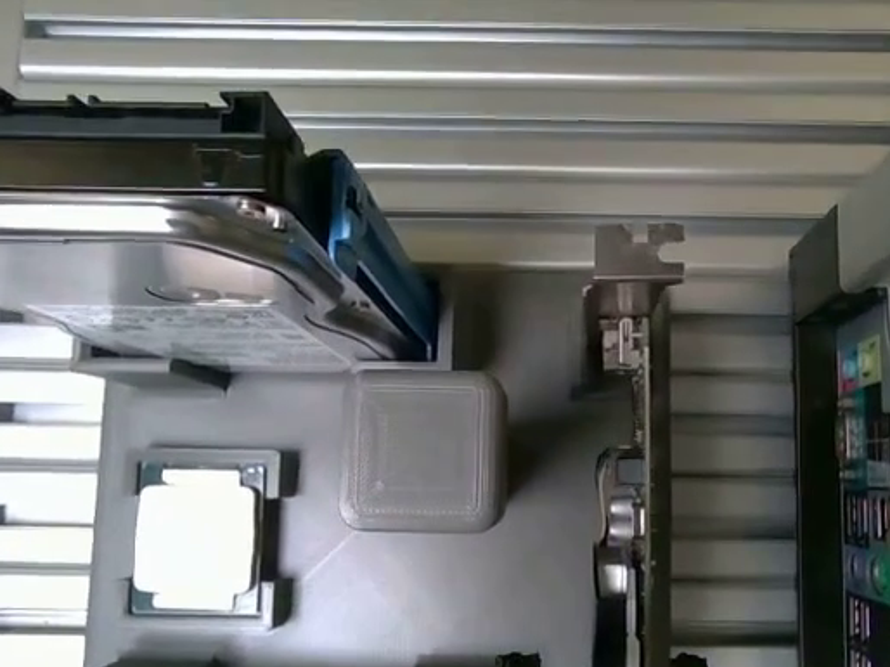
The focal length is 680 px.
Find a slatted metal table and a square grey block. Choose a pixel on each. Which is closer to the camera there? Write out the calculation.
Slatted metal table: at (518, 99), depth ~ 28.0 cm
Square grey block: at (419, 449), depth ~ 11.9 cm
Depths: 11.9 < 28.0
Answer: square grey block
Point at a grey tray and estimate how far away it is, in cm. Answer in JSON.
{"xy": [432, 602], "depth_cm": 25.5}
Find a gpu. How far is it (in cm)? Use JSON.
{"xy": [629, 501], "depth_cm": 18.5}
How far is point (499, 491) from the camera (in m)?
0.120
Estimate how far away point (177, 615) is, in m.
0.245
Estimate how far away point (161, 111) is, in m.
0.116
